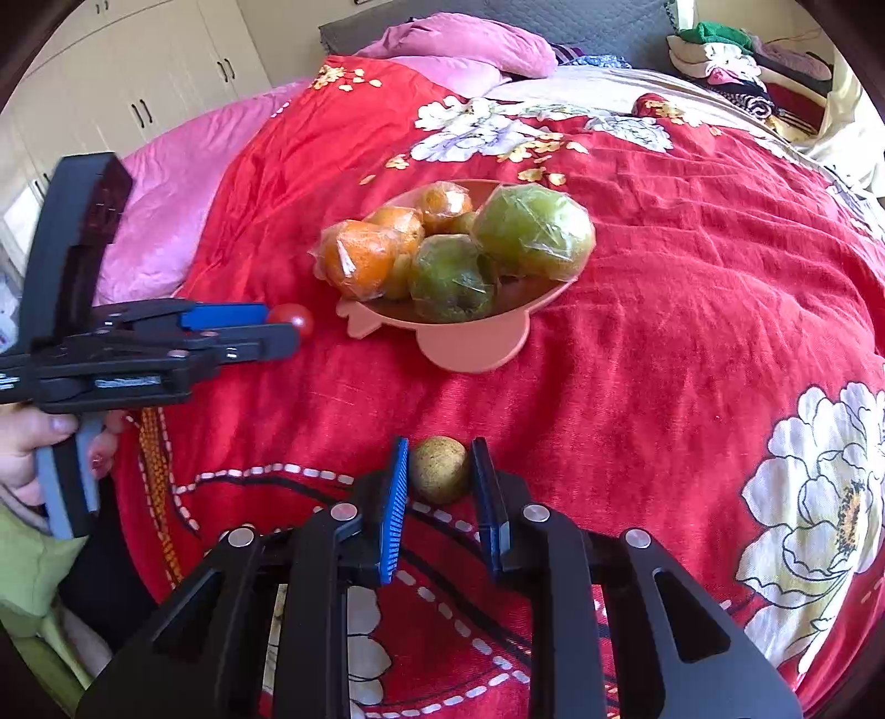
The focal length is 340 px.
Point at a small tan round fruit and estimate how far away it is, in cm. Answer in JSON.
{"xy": [437, 465], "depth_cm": 11.0}
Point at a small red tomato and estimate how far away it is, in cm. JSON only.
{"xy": [284, 313], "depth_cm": 18.2}
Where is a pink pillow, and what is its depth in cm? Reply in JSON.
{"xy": [471, 78], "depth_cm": 53.3}
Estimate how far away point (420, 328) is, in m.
0.148
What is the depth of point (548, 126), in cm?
31.6
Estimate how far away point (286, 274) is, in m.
0.236
